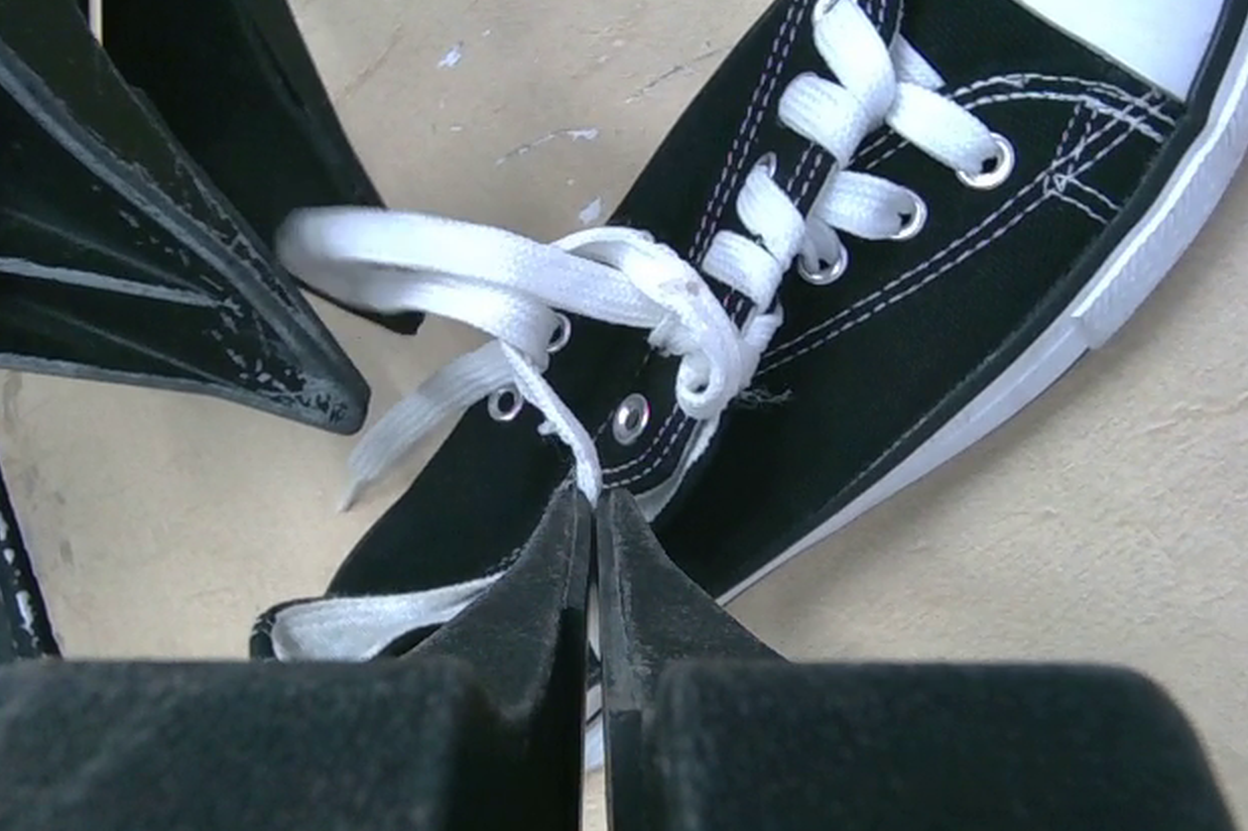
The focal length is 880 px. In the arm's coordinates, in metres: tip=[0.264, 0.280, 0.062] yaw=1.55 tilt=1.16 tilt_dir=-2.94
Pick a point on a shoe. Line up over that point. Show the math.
Shoe: at (928, 190)
Where the gripper would land: (700, 527)
Offset right in the picture ≈ 0.056 m
Offset up in the picture ≈ 0.056 m
Picture right, in the arm's axes = (cos(yaw), sin(yaw)) = (cos(1.55), sin(1.55)) = (0.021, 1.000)
Picture up, in the arm's axes = (-sin(yaw), cos(yaw)) = (-1.000, 0.021)
Move = offset right × picture right + offset up × picture up = 0.056 × (0.021, 1.000) + 0.056 × (-1.000, 0.021) = (-0.055, 0.057) m
Goal = tip + move = (0.264, 0.280) + (-0.055, 0.057) = (0.209, 0.337) m
Length of the move = √((-0.055)² + 0.057²) = 0.079 m
Already lined up (within 0.02 m)? 0.079 ≥ 0.02, so no
